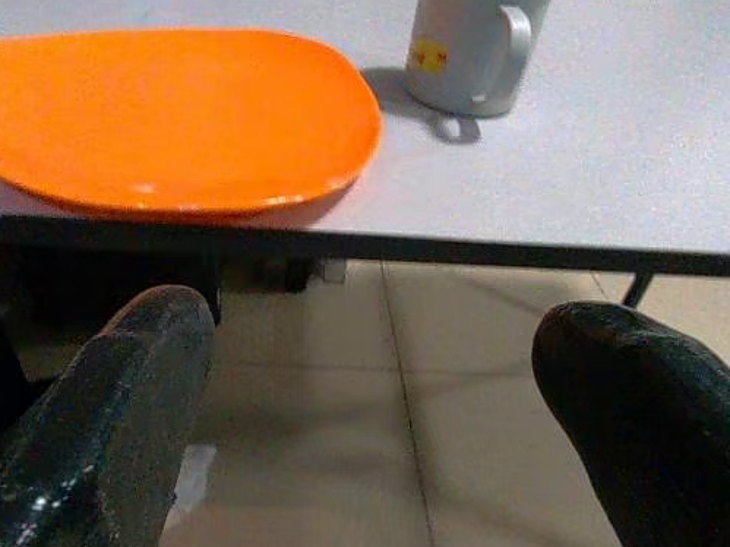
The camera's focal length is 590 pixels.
1. Any mug in view? Answer in JSON.
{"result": true}
2. Distance of the spot at pixel 659,505 relative to the spot at pixel 597,193? I need it in mm. Answer in JSON.
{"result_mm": 278}
3. Distance of the spot at pixel 391,357 from the lens? I need it in mm. Answer in JSON.
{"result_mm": 1140}
4. At which pixel can you see a plate, and how far away, in mm? Answer in JSON.
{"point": [149, 114], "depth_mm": 314}
